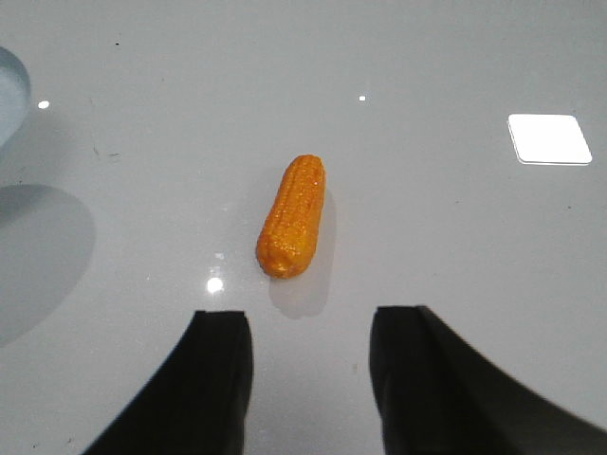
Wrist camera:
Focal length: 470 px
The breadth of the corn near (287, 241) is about 4.2 cm.
